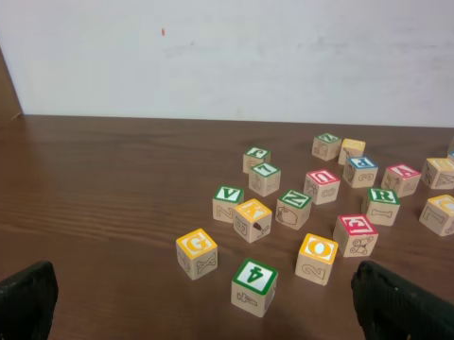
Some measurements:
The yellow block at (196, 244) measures 2.8 cm across.
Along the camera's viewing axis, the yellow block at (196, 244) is 29.0 cm out.
